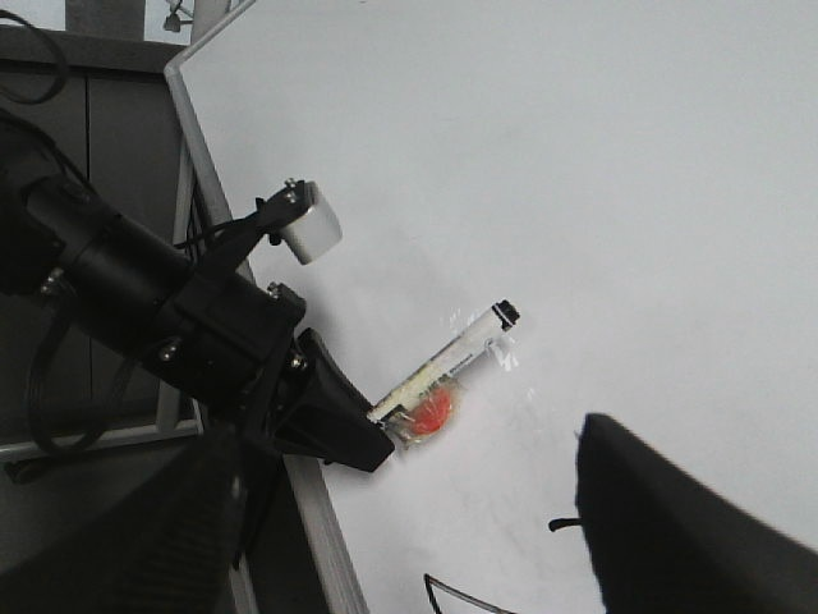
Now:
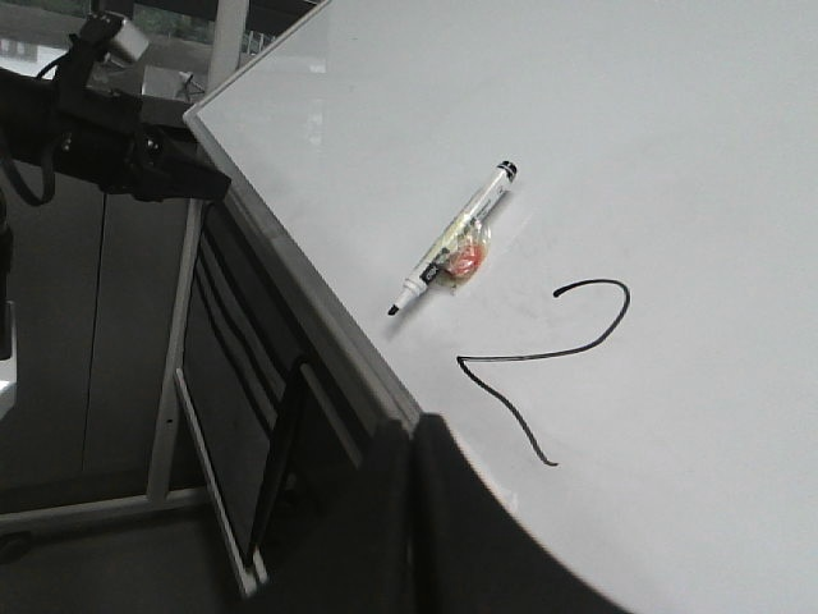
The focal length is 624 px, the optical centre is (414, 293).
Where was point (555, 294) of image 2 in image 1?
[551, 526]
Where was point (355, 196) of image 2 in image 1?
[338, 267]
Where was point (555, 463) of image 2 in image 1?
out of view
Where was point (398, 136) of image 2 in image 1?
[395, 186]
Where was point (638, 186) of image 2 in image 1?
[678, 383]
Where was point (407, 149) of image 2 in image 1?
[403, 211]
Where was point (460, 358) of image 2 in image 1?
[428, 578]
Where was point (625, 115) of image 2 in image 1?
[677, 254]
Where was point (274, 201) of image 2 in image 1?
hidden
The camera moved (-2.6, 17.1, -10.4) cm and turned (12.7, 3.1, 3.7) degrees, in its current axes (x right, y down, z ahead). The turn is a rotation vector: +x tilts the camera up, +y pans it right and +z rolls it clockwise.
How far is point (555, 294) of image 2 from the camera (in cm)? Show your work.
Match in image 1: (551, 526)
Lens distortion: small
Corrected for the turn = (551, 526) rotated by (-12.7, -3.1, -3.7) degrees = (551, 687)
Shift in y = 687 - 294 = 393 px
Pixels from centre = 687 - 293 = 394 px
Depth = (focal length · move down - pixels from centre · move ahead) / shift = (624 · 17.1 - 394 · (-10.4)) / 393 = (10670.4 - (-4097.6)) / 393 = 14768 / 393 = 37.6 cm
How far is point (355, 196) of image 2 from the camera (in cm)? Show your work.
Match in image 1: (338, 267)
Lens distortion: small
Corrected for the turn = (338, 267) rotated by (-12.7, -3.1, -3.7) degrees = (305, 413)
Shift in y = 413 - 196 = 217 px
Pixels from centre = 413 - 293 = 120 px
Depth = (focal length · move down - pixels from centre · move ahead) / shift = (624 · 17.1 - 120 · (-10.4)) / 217 = (10670.4 - (-1248)) / 217 = 11918.4 / 217 = 54.9 cm
